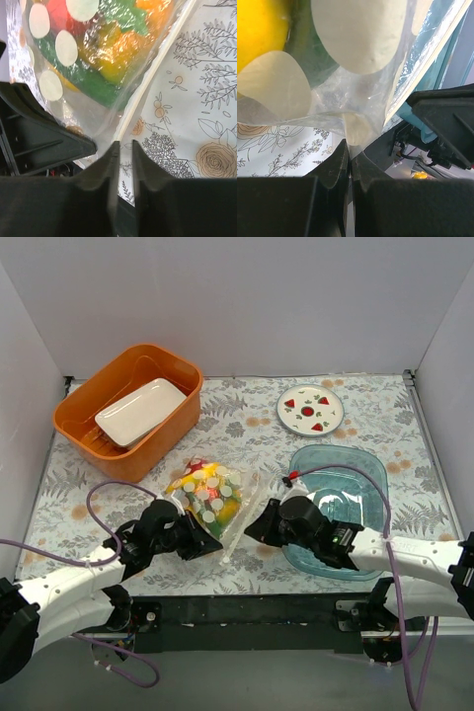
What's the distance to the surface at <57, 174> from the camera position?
roughly 42.1 cm

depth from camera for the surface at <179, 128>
roughly 20.2 cm

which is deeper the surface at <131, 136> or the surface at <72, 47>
the surface at <131, 136>

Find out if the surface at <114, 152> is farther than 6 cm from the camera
yes

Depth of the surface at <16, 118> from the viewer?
roughly 20.1 cm

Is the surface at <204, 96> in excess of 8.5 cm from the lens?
yes

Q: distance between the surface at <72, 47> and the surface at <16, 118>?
roughly 9.4 cm

